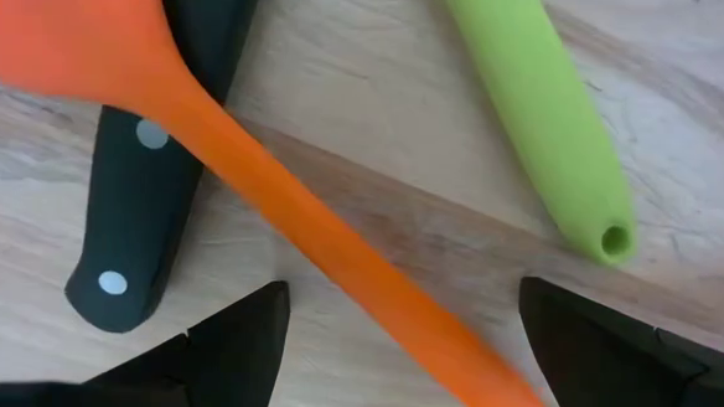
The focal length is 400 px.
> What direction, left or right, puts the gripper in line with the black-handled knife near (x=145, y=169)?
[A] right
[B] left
[B]
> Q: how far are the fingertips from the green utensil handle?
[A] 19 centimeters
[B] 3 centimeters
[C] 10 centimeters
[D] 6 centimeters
[D]
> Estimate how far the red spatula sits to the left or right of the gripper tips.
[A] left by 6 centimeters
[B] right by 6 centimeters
[A]
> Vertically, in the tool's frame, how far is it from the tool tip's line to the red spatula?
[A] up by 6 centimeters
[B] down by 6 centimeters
[A]
